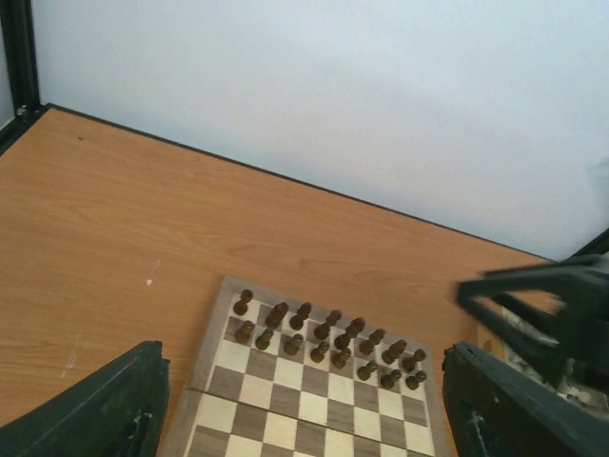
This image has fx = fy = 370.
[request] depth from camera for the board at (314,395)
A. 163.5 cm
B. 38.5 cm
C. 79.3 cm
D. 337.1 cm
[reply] B. 38.5 cm
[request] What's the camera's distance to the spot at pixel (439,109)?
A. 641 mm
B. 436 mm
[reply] A. 641 mm
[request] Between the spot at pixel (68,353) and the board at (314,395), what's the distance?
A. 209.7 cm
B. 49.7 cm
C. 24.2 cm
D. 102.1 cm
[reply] C. 24.2 cm
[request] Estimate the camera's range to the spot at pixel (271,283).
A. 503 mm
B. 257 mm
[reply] A. 503 mm
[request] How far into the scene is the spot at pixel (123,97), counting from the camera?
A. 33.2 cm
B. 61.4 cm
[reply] B. 61.4 cm
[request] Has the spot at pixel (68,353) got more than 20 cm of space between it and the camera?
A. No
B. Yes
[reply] B. Yes
